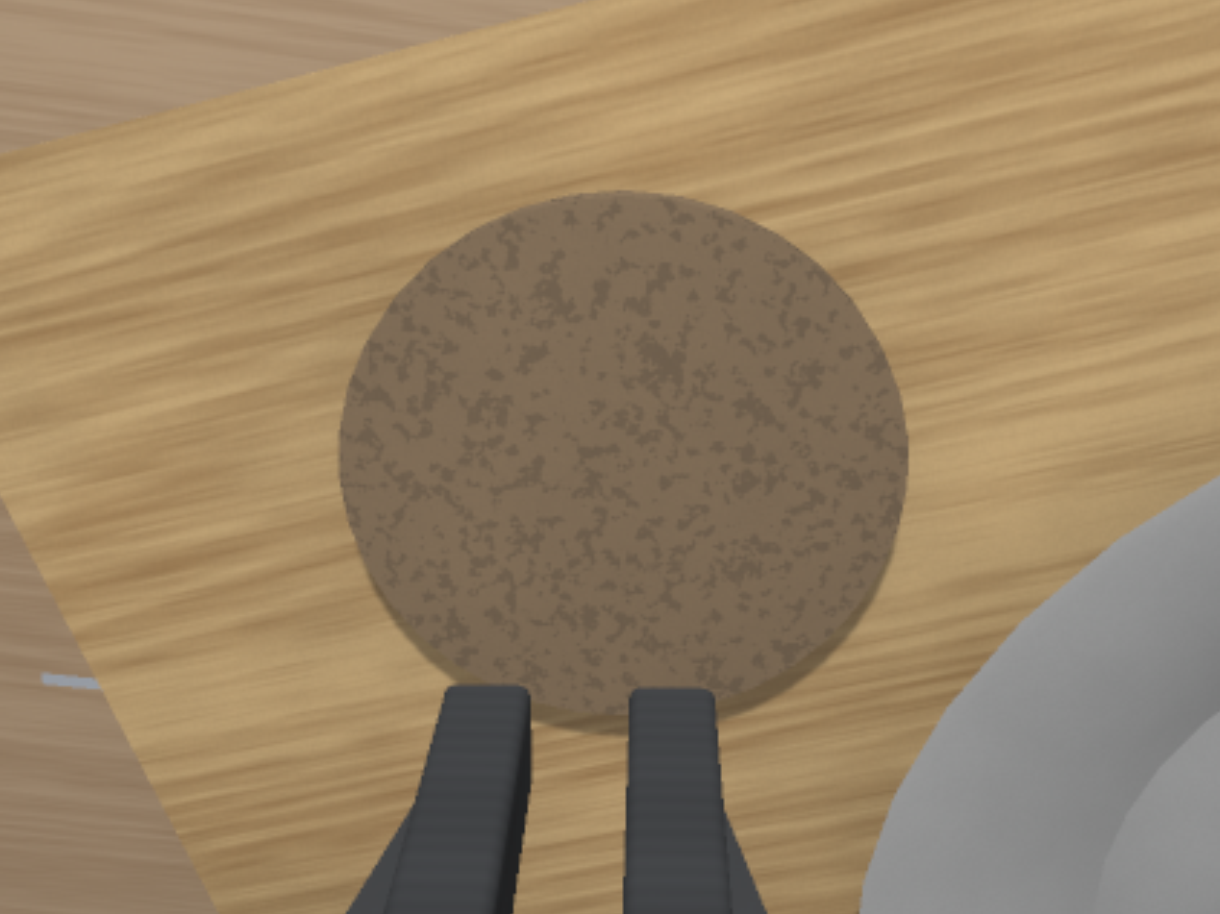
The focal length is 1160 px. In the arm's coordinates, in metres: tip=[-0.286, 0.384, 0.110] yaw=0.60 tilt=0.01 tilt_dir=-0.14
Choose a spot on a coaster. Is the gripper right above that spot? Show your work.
Coaster: pixel (624, 451)
Going straight down, the gripper lands at: (603, 466)
Gap right in the image ~ 0.004 m
Gap up in the image ~ 0.002 m
Image right, in the arm's axes = (cos(yaw), sin(yaw)) = (cos(0.60), sin(0.60)) = (0.825, 0.565)
Image up, in the arm's axes = (-sin(yaw), cos(yaw)) = (-0.565, 0.825)
Move = gap right * image right + gap up * image up = 0.004 * (0.825, 0.565) + 0.002 * (-0.565, 0.825) = (0.002, 0.004) m
Target = tip + move = (-0.286, 0.384) + (0.002, 0.004) = (-0.284, 0.388) m
Length of the move = sqrt(0.002**2 + 0.004**2) = 0.004 m
Lined up (within 0.02 m)? 0.004 < 0.02, so yes
